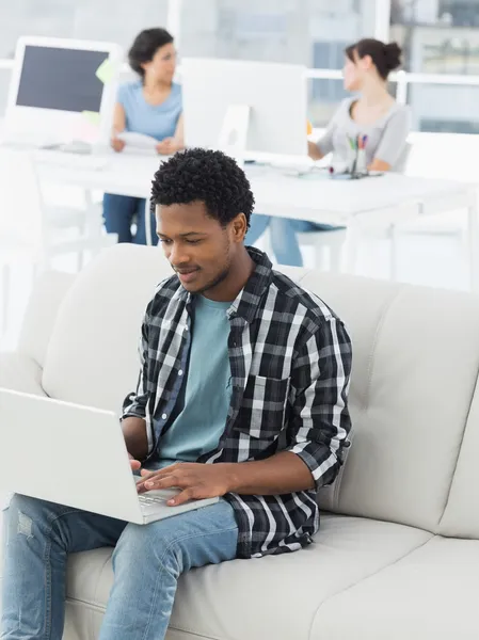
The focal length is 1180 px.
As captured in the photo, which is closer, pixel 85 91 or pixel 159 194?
pixel 159 194

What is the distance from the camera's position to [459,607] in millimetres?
1768

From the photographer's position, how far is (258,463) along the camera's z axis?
196 cm

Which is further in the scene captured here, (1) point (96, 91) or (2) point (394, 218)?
(1) point (96, 91)

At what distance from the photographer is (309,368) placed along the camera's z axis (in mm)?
1995

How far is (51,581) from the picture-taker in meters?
1.94

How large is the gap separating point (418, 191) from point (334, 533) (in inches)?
87.3

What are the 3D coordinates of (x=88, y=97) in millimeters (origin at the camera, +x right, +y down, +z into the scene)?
(-626, -919, 4867)

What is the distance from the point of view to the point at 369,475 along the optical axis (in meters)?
2.12

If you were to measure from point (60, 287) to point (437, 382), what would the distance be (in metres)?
0.92

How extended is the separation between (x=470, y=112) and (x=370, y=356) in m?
5.59

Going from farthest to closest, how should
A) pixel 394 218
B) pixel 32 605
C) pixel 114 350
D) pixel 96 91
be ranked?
pixel 96 91 → pixel 394 218 → pixel 114 350 → pixel 32 605

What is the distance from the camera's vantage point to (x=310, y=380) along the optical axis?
6.54ft

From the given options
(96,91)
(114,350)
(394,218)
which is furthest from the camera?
(96,91)

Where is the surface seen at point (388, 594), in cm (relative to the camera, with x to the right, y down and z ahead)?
(23, 42, 181)

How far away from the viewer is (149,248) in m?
2.51

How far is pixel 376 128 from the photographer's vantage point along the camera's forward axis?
15.6ft

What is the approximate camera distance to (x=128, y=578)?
1.79 m

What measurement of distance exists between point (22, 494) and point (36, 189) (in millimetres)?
2386

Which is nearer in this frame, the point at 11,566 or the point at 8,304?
the point at 11,566

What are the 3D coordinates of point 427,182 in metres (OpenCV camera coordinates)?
(0.68, -0.50, 4.28)

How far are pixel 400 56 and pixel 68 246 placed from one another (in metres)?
1.61

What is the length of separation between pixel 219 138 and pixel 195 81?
282 millimetres
